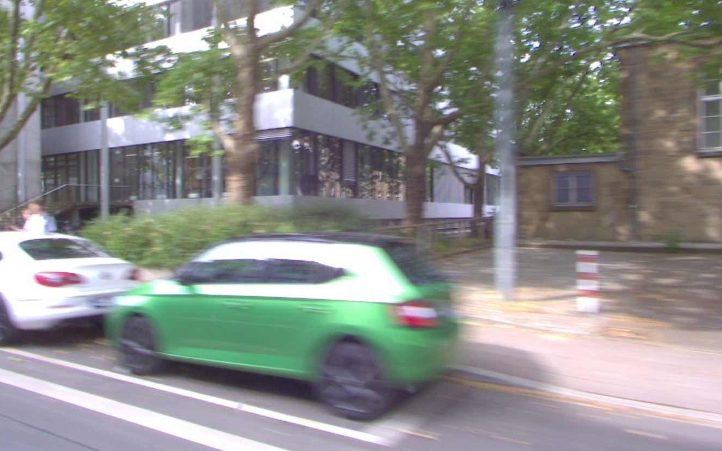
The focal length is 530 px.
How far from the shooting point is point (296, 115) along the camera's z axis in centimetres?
2483

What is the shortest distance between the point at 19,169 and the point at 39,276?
92.4 ft

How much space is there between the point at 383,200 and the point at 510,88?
2456cm

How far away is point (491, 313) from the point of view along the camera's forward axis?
805 centimetres

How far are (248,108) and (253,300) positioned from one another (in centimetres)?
669

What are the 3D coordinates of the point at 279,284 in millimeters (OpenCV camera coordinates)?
(-738, 506, 4716)

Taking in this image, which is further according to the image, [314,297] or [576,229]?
[576,229]

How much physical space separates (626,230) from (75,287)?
19.7 meters

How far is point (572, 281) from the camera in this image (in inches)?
457

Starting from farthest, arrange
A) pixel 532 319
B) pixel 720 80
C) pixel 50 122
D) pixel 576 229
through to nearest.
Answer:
pixel 50 122 > pixel 576 229 > pixel 720 80 > pixel 532 319

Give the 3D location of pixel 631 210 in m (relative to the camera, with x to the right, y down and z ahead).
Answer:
(9.99, -0.56, 20.72)

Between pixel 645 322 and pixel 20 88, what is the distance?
15881 millimetres

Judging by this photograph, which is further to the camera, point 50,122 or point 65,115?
point 50,122

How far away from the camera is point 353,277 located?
173 inches

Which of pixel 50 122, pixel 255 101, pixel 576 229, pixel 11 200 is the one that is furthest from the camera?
pixel 50 122

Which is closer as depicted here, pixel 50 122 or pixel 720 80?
pixel 720 80

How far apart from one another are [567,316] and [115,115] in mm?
30483

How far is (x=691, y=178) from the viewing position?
19839 millimetres

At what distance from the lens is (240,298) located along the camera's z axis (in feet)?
15.6

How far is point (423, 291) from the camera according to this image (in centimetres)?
433

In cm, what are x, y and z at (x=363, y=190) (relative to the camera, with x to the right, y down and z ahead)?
(5, -198, 3136)

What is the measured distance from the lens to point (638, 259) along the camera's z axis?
16.8 metres

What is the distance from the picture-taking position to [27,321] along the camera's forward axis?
245 inches
